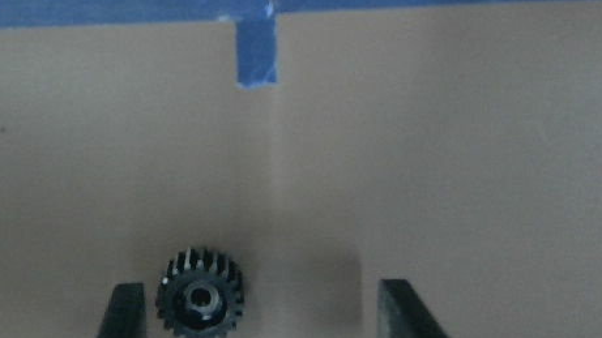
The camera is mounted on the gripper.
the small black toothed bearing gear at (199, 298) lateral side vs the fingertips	left
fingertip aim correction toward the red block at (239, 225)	no red block in this image
